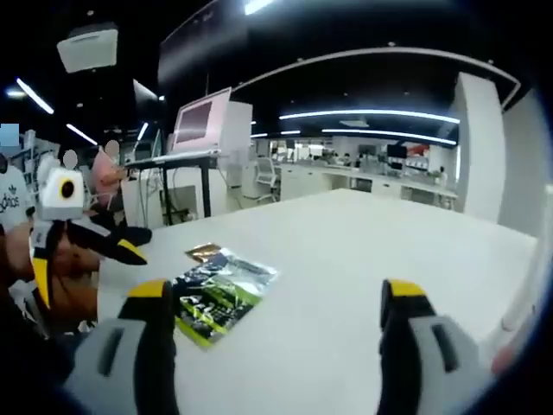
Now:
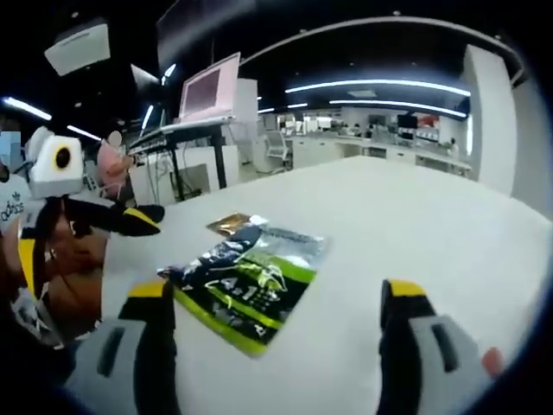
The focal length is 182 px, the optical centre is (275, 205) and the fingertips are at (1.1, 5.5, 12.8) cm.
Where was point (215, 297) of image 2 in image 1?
[184, 308]
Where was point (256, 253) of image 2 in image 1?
[219, 279]
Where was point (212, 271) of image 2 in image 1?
[186, 288]
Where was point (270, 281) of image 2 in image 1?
[226, 301]
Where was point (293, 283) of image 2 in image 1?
[242, 304]
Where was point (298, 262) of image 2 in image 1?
[250, 288]
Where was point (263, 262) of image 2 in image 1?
[224, 286]
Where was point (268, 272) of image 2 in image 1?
[226, 294]
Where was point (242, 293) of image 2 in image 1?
[204, 307]
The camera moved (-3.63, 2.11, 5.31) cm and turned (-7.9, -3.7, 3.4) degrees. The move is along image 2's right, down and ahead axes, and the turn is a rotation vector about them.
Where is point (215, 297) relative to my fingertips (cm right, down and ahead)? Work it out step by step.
Match in image 1: (184, 308)
Lens distortion: too large to triangulate
Depth ≈ 13.8 cm
Right of the camera ≈ -5.3 cm
Down from the camera ≈ 8.1 cm
Offset = (right, down, depth) - fingertips = (-5.3, 8.1, 13.8) - (1.1, 5.5, 12.8) = (-6.4, 2.6, 1.0) cm
Between the fingers? no
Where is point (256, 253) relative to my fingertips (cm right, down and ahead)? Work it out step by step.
Match in image 1: (219, 279)
Lens distortion: too large to triangulate
Depth ≈ 19.9 cm
Right of the camera ≈ -2.2 cm
Down from the camera ≈ 5.4 cm
Offset = (right, down, depth) - fingertips = (-2.2, 5.4, 19.9) - (1.1, 5.5, 12.8) = (-3.3, -0.1, 7.1) cm
Between the fingers? no
